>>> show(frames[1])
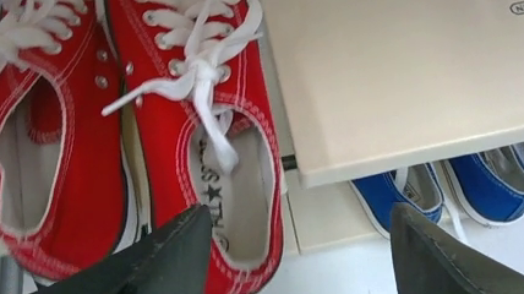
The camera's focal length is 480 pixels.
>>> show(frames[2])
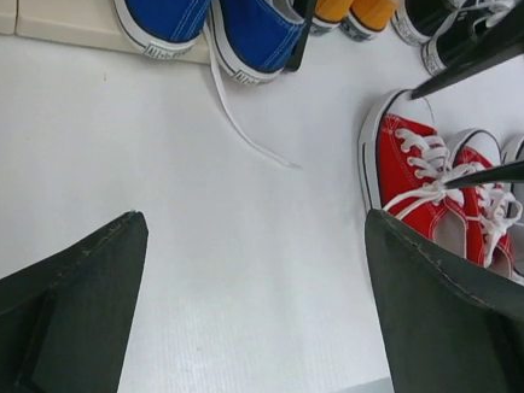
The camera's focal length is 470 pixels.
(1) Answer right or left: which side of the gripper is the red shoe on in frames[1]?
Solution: left
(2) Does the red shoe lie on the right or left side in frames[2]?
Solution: right
